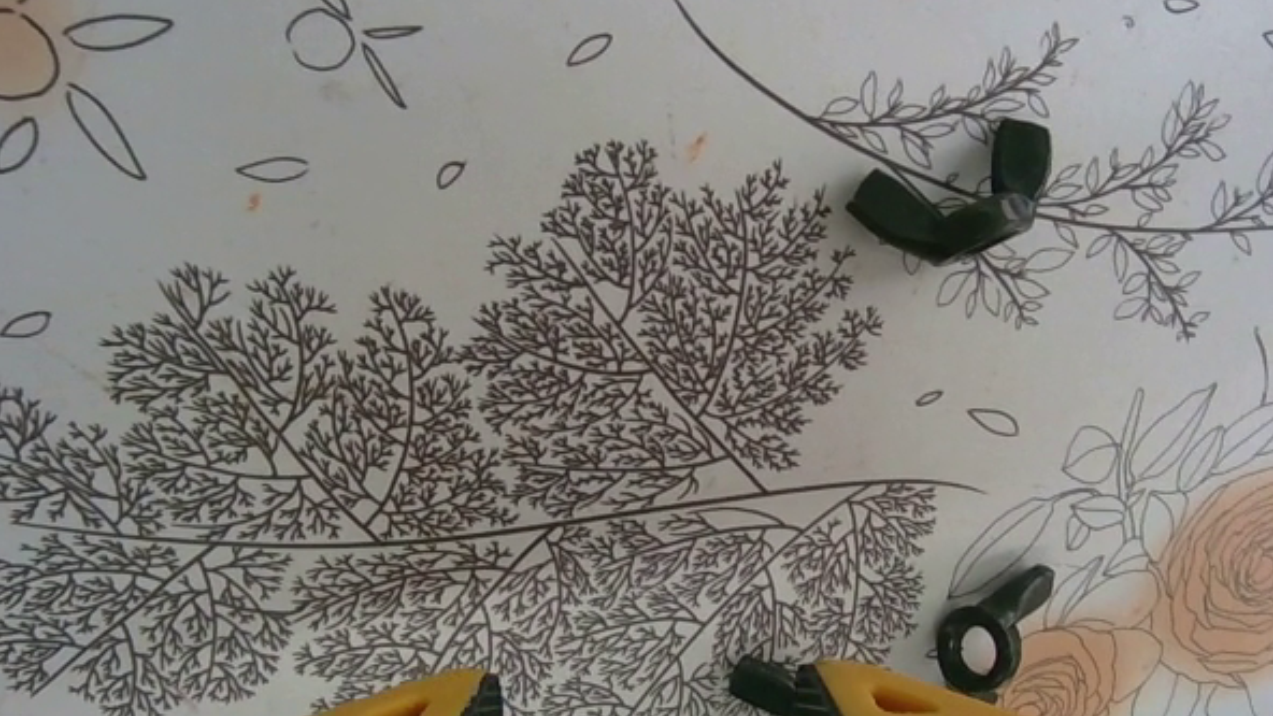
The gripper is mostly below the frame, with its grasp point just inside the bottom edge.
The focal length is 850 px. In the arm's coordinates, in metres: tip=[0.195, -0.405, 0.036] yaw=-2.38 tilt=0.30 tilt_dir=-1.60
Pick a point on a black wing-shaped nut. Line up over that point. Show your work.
Black wing-shaped nut: pixel (764, 691)
Spot straight below the gripper: (608, 601)
Error right in the picture ≈ 0.022 m
Error up in the picture ≈ -0.015 m
Picture right, in the arm's axes = (cos(yaw), sin(yaw)) = (cos(-2.38), sin(-2.38)) = (-0.724, -0.690)
Picture up, in the arm's axes = (-sin(yaw), cos(yaw)) = (0.690, -0.724)
Move = error right × picture right + error up × picture up = 0.022 × (-0.724, -0.690) + (-0.015) × (0.690, -0.724) = (-0.026, -0.004) m
New position = tip + move = (0.195, -0.405) + (-0.026, -0.004) = (0.169, -0.409) m
Distance to move = √((-0.026)² + (-0.004)²) = 0.026 m
Lined up before the move (within 0.02 m)? 0.026 ≥ 0.02, so no
